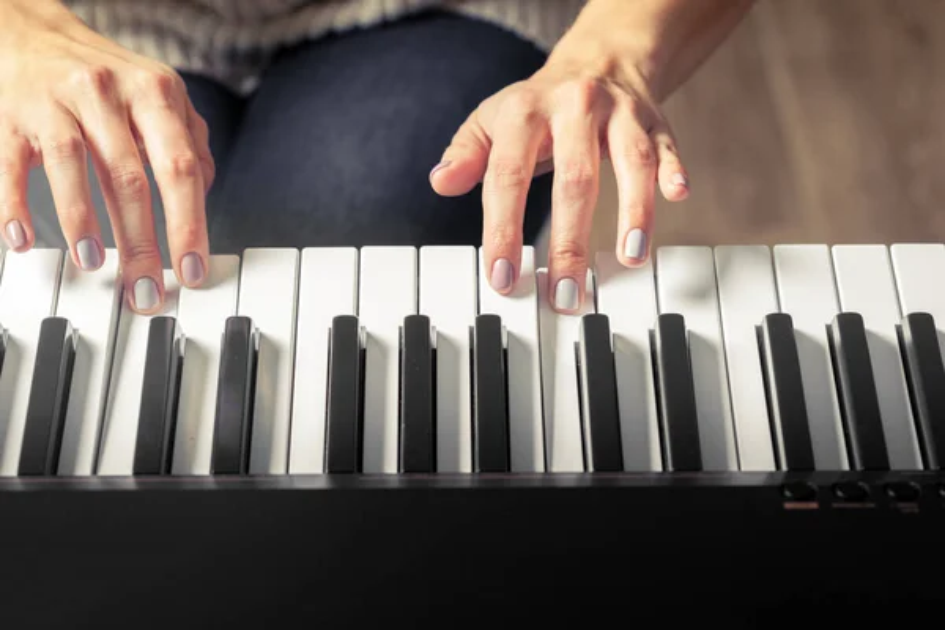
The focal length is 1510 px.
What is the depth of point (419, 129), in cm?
81.2
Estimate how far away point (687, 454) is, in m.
0.59
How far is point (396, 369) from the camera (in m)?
0.62
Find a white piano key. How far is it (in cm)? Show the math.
Pixel: (312, 347)
Edge pixels: (300, 473), (331, 248)
Size in the image = sqrt((331 - 300)**2 + (473 - 248)**2) = 227 px
True size ~ 9.5 cm
Depth = focal length * true size / size in the image = 1510 * 9.5 / 227 = 63.2 cm
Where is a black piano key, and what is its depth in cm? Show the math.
Pixel: (48, 397)
Edge pixels: (37, 474), (60, 317)
Size in the image = sqrt((60 - 37)**2 + (474 - 317)**2) = 159 px
True size ~ 6.3 cm
Depth = focal length * true size / size in the image = 1510 * 6.3 / 159 = 59.8 cm
